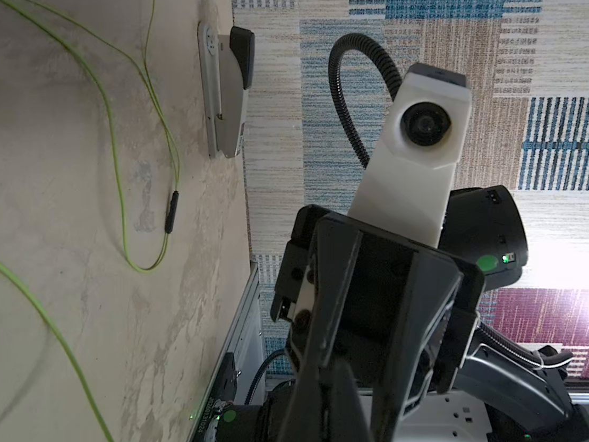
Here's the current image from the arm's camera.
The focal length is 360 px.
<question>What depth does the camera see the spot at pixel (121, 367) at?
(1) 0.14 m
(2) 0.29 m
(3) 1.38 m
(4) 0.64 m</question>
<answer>2</answer>
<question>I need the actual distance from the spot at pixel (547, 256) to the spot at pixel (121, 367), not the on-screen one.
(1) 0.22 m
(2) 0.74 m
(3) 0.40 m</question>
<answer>2</answer>
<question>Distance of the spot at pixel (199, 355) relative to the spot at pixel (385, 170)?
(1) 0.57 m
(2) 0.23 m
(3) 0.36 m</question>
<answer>3</answer>
